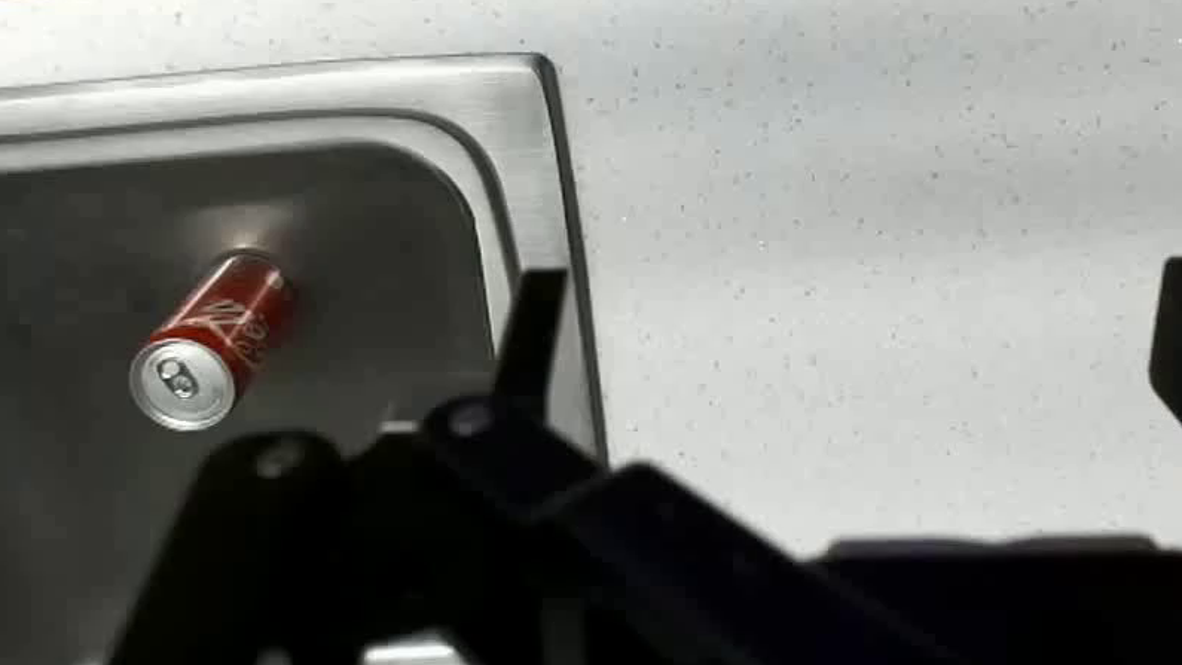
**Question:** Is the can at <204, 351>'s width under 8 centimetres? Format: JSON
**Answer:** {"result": true}

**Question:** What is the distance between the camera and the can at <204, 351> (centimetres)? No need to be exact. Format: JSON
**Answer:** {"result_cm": 56}

